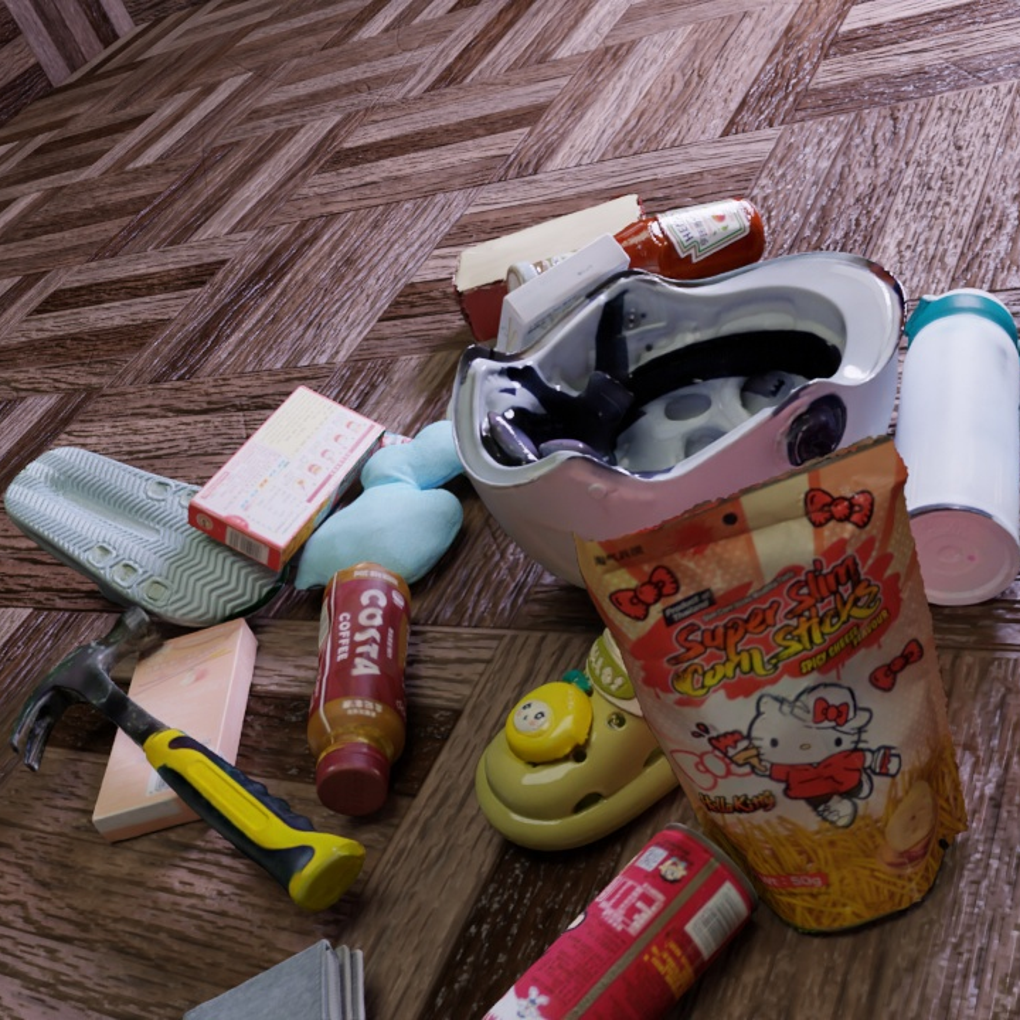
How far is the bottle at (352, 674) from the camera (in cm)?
78.1
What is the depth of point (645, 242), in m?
0.974
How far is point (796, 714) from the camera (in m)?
0.501
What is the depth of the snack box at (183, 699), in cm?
85.2
